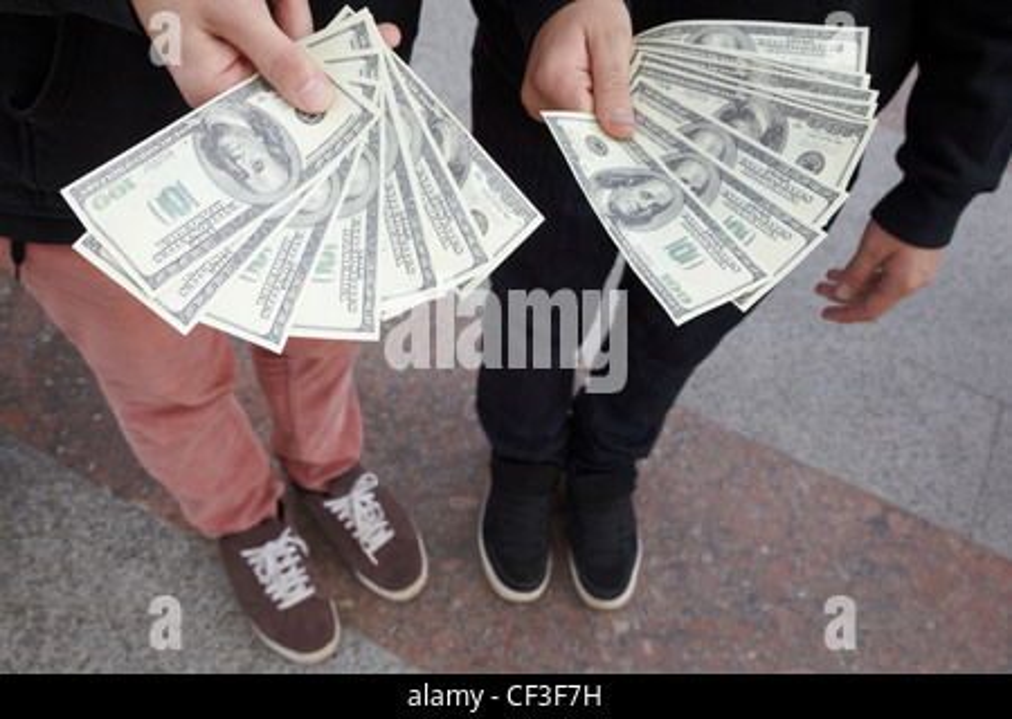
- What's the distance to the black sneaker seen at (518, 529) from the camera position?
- Around 152cm.
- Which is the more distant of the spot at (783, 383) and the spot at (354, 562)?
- The spot at (783, 383).
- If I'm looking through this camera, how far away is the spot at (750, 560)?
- Around 159cm.
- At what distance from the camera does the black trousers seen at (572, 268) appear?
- Around 126cm.
